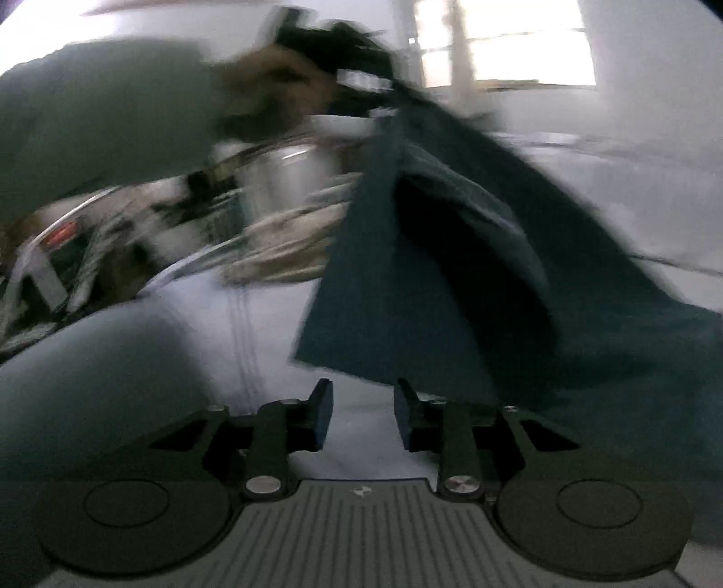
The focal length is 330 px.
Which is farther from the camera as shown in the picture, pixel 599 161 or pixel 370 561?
pixel 599 161

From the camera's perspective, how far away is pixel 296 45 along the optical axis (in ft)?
0.83

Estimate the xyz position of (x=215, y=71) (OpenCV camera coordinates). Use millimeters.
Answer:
(-124, -198, 216)

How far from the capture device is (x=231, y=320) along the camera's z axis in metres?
0.50

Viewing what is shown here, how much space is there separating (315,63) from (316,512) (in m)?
0.35

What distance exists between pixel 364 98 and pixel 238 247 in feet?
1.86

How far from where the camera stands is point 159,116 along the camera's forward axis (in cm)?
19.2

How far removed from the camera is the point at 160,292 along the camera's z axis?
74.0 centimetres

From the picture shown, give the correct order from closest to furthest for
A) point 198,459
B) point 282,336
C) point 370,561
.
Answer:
point 370,561 < point 198,459 < point 282,336

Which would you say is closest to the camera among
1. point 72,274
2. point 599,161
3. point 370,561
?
point 370,561

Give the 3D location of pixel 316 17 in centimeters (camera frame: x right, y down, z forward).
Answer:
(-32.7, -205.9, 175.6)

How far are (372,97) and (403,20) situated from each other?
175.7cm

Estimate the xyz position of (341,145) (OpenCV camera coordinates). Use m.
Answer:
(-0.094, -0.753, 1.473)

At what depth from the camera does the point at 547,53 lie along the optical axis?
3.542 ft

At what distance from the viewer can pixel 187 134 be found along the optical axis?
219 mm

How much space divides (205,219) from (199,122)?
1.63 m

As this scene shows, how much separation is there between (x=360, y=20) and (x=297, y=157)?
118.2cm

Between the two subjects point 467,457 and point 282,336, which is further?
point 282,336

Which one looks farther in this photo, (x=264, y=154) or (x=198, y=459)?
(x=264, y=154)

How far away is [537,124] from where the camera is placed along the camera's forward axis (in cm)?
120.6

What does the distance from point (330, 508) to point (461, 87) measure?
165.6 cm

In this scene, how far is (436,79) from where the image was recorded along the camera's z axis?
1.52 meters

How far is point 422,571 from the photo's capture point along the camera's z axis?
0.04 metres
